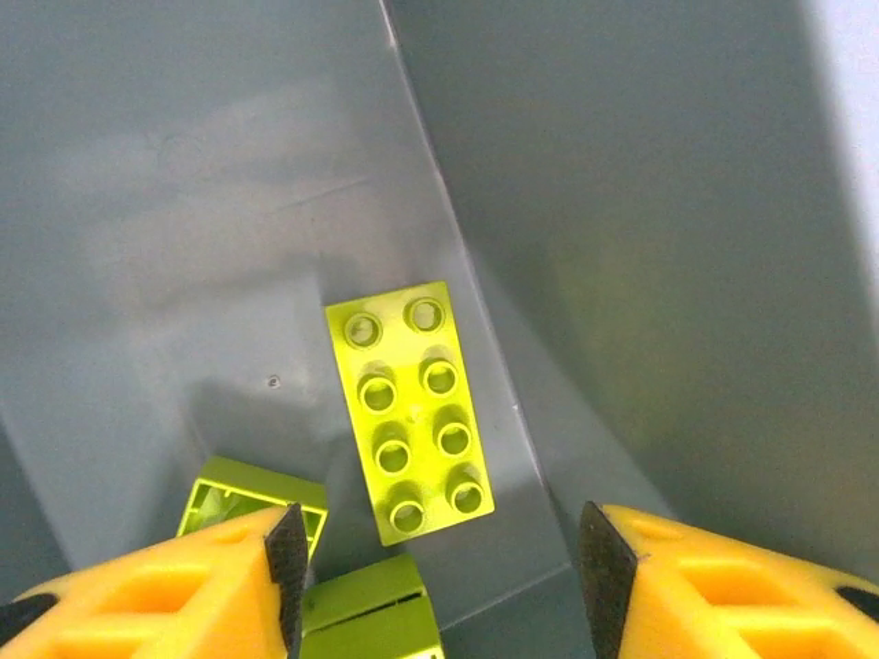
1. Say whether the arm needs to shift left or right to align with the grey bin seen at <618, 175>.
Right
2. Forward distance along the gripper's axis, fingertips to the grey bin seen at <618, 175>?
Approx. 0.6 in
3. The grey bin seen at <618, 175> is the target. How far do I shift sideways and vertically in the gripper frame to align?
Right: 1.1 in and up: 2.3 in
